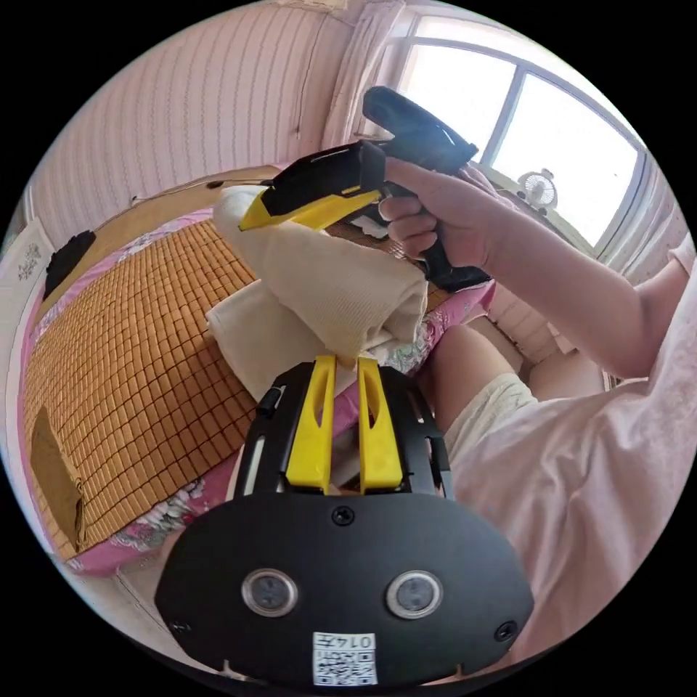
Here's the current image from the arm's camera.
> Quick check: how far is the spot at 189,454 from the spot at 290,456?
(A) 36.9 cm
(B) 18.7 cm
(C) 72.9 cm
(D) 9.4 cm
A
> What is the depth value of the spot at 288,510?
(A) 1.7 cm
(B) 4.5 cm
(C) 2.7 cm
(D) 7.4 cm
B
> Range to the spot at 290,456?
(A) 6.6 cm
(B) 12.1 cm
A
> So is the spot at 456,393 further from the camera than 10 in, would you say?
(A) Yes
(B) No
A
